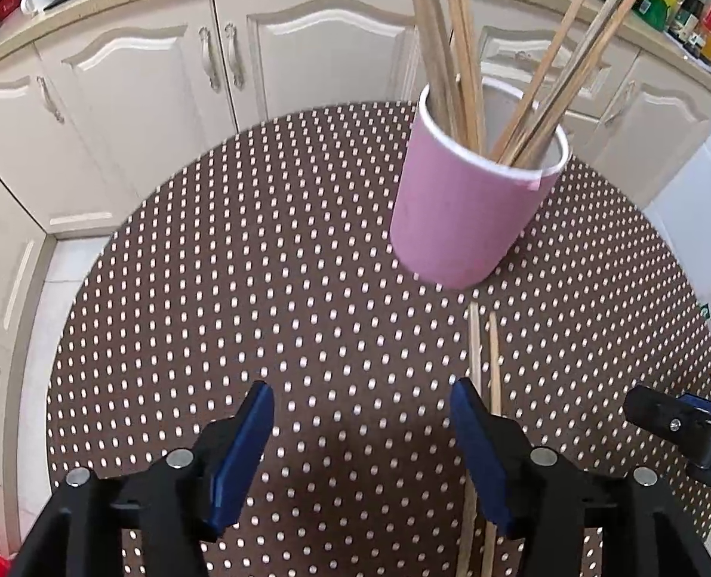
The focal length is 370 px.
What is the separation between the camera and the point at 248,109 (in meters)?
0.659

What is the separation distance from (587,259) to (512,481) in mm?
251

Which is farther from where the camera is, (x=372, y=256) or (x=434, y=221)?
(x=372, y=256)

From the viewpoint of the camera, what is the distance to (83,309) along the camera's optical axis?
0.213 m

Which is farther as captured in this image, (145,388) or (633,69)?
(633,69)

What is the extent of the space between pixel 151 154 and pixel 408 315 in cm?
79.8

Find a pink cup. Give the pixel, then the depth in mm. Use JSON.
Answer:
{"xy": [464, 206], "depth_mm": 168}

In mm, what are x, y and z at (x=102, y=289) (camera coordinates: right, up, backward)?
(-182, 0, -220)

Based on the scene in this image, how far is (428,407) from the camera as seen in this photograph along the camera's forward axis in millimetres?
202

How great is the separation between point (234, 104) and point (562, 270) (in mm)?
661

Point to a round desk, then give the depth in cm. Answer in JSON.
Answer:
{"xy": [252, 295], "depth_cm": 22.6}

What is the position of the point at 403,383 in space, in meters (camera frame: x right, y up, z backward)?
(0.028, -0.055, -0.207)

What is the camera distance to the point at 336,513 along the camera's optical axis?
0.566 ft

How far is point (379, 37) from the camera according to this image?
52.8 cm

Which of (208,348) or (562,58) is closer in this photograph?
(208,348)

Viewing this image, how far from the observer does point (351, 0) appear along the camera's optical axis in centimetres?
45.9

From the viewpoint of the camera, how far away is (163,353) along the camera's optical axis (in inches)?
8.06

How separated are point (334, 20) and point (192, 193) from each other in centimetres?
44.8

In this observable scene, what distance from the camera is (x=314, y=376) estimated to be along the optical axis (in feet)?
0.676
